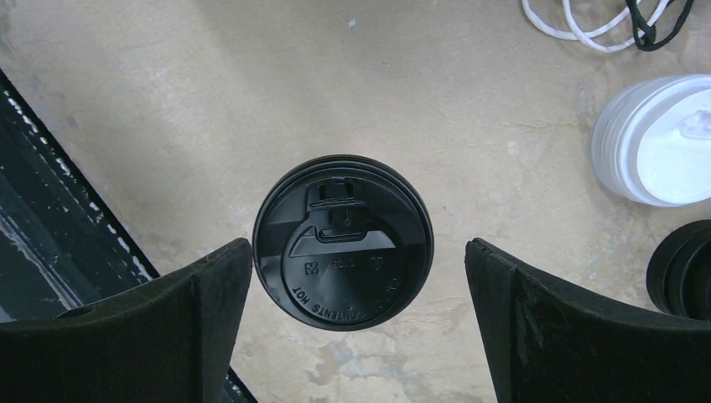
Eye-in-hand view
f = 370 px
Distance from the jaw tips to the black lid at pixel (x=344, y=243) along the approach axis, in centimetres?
1cm.
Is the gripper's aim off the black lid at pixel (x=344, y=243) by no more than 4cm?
Yes.
